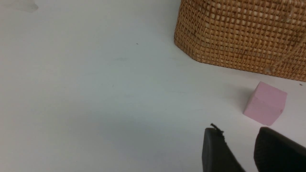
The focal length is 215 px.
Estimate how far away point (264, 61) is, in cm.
32.5
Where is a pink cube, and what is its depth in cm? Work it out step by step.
Location: (265, 102)
Opposite edges: (258, 122), (274, 87)
Span in the image = √((274 − 258)² + (122 − 87)²) = 38 px
Real span ≈ 4.7 cm
Depth = focal length × real span / span in the image = 215 × 4.7 / 38 = 26.6 cm
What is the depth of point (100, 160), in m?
0.207
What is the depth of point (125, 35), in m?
0.365
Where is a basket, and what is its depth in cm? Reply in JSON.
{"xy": [242, 33], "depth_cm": 29.8}
